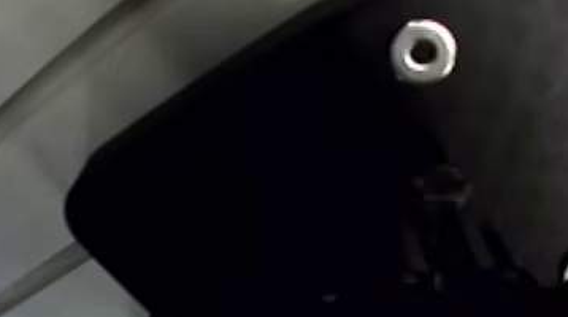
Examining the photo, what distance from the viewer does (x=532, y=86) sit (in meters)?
0.158

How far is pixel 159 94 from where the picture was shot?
0.551 ft

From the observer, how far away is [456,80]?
159 millimetres

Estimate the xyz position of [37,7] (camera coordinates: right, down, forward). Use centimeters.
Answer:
(-6.9, -4.2, 15.5)

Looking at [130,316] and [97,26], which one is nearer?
[97,26]

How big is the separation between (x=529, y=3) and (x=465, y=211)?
0.061 meters

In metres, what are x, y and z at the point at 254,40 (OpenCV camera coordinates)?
(-0.008, -0.031, 0.159)

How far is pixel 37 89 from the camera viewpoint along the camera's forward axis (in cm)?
17.2

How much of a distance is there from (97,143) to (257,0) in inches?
2.53

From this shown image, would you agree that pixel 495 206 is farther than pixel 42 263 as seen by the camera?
No

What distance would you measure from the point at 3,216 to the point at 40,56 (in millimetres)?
61

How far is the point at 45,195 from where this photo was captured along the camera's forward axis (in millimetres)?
186

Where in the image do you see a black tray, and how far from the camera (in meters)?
(291, 141), 0.170 meters

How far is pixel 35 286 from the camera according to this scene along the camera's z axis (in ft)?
0.690

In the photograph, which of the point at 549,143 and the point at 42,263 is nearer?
the point at 549,143

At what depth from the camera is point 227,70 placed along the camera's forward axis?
15.8cm

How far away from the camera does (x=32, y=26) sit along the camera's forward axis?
158 mm

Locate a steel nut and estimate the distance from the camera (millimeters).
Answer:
(426, 48), 156 millimeters
